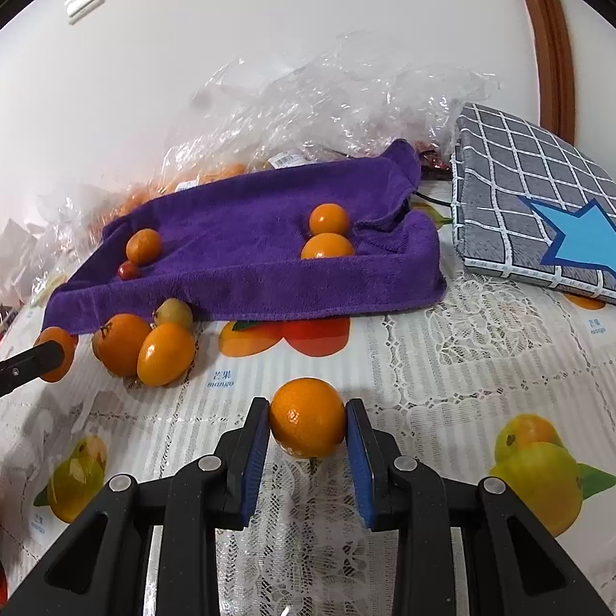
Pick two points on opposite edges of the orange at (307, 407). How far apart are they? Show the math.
True size ~ 3.1 cm
Edge pixels: (307, 377), (307, 457)
Size in the image = 457 - 377 = 80 px
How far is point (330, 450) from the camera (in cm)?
10.7
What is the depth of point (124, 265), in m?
0.250
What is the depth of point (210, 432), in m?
0.144
